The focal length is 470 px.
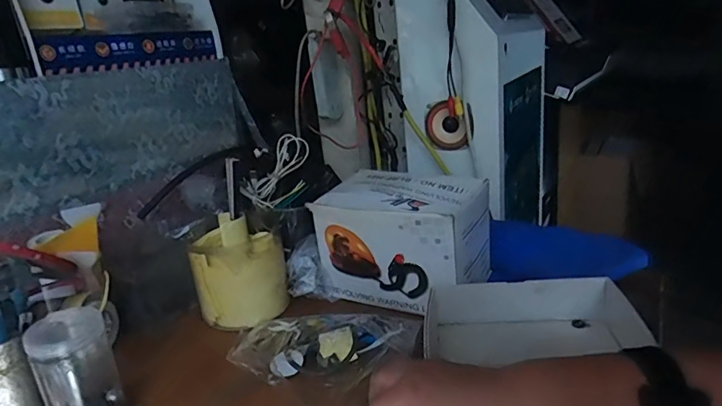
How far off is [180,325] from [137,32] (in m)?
0.461

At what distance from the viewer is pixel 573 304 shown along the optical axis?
543 millimetres

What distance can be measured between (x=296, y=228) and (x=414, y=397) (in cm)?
38.5

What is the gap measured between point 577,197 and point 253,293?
1.278 meters

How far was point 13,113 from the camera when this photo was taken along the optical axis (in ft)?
1.949

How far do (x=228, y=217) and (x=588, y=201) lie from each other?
1296 millimetres

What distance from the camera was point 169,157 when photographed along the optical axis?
2.552 ft

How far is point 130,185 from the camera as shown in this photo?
727 millimetres

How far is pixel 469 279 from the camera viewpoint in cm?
59.6

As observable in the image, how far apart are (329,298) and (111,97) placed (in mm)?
437

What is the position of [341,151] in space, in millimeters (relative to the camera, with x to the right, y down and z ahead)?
(-33, -90, 824)

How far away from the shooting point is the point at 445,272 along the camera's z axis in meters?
0.566

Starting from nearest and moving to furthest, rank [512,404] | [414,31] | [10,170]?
[512,404]
[10,170]
[414,31]

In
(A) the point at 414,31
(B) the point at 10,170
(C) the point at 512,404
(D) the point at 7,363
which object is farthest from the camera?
(A) the point at 414,31

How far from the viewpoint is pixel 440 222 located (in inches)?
21.39

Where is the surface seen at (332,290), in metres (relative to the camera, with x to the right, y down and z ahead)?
(-0.040, 0.122, 0.667)

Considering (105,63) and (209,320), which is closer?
(209,320)

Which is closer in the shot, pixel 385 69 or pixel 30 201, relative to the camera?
pixel 30 201

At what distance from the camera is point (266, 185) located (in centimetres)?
69.1

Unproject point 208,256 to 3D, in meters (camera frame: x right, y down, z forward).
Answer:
(-0.192, 0.067, 0.595)

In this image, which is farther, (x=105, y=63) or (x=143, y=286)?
(x=105, y=63)

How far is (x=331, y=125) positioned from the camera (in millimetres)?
817

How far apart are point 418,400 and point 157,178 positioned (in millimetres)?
585
